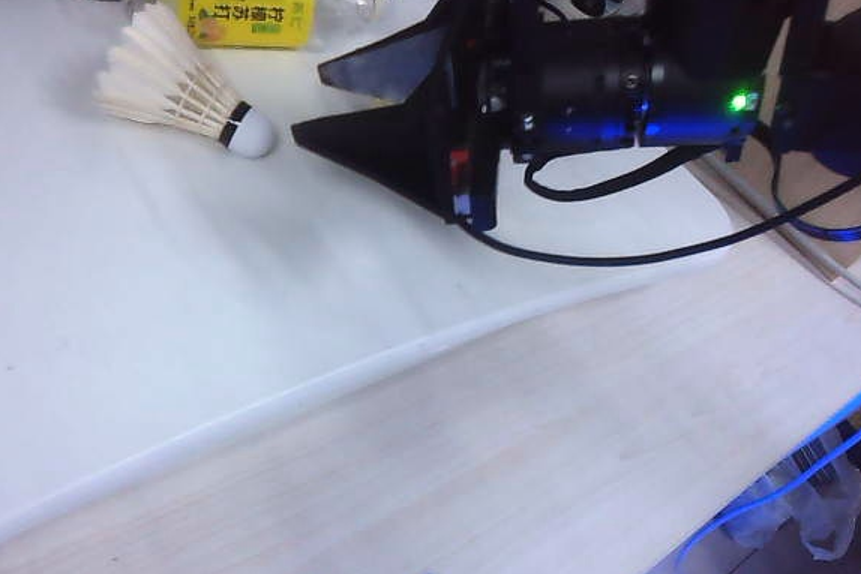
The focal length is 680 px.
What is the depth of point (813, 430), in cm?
49.1
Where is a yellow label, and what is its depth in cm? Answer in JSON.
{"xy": [233, 5], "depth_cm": 40.7}
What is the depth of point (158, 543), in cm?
30.7
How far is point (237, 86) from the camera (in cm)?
42.1
